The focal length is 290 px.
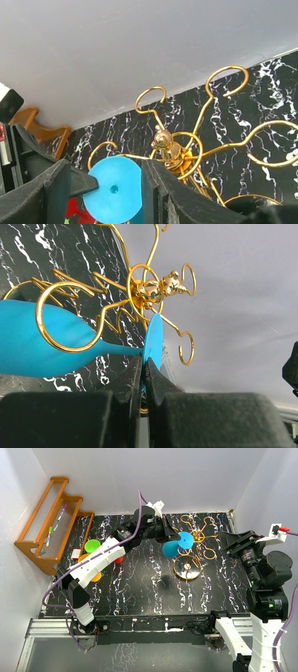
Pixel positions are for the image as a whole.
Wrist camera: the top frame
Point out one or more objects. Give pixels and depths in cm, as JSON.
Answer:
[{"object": "foot disc", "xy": [114, 189], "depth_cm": 31.5}]

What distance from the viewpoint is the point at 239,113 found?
0.70 m

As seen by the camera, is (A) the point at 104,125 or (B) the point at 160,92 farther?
(A) the point at 104,125

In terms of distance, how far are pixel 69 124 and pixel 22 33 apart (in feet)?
1.24

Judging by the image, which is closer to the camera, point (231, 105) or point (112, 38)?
point (231, 105)

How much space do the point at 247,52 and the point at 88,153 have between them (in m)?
0.55

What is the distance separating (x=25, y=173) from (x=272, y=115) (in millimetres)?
534

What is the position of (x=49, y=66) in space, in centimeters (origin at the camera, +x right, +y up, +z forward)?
(-30.6, 13.9, 86.4)

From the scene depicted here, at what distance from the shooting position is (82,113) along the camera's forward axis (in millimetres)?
1002

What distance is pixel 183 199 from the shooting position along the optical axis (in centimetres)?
8.9

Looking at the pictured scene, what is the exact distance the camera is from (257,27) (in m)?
0.72

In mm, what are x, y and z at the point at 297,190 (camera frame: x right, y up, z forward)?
(263, -140, 523)

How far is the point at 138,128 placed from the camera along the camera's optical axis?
85.4cm

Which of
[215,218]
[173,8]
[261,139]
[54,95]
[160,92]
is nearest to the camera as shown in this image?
[215,218]

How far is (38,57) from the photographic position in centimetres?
84.3

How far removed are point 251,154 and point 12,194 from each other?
58.5 centimetres

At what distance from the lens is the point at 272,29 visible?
721 millimetres

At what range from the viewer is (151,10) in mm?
713
